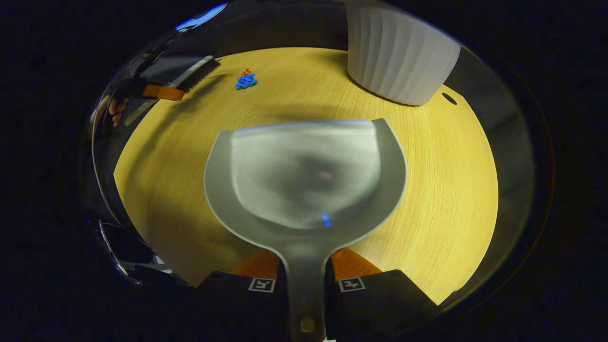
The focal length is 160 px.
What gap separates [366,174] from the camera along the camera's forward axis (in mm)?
155

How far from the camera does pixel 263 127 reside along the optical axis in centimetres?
17.4

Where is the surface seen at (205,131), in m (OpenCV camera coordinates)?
(-0.160, -0.080, 0.199)

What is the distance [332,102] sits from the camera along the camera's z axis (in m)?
0.198

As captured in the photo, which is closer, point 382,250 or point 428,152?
point 382,250

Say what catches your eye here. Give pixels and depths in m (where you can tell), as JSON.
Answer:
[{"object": "grey dustpan", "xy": [306, 176], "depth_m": 0.162}, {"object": "paper balls", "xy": [246, 81], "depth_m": 0.223}, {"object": "broom", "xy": [194, 73]}]

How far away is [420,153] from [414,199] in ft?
0.238

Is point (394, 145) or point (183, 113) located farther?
point (183, 113)

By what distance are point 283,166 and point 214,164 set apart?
81 mm

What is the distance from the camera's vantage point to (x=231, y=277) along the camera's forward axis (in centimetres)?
6.5

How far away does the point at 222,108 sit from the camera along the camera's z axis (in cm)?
21.6

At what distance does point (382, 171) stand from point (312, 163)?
0.254ft

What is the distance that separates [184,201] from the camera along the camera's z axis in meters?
0.159

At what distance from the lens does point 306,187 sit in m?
0.159

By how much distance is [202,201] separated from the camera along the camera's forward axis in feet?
0.518

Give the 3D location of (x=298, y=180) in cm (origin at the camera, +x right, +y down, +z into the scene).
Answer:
(-0.7, 0.7, 16.2)

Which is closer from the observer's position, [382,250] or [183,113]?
[382,250]

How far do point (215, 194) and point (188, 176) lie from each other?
0.088m
